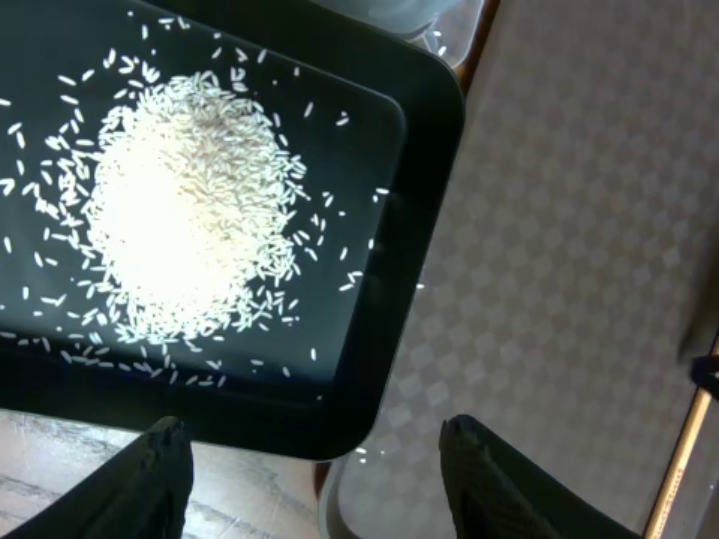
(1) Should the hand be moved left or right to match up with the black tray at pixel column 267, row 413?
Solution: Left
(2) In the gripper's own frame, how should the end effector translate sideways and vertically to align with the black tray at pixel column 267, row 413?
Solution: 0.022 meters to the left and 0.101 meters down
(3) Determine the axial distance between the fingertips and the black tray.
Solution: ~0.117 meters
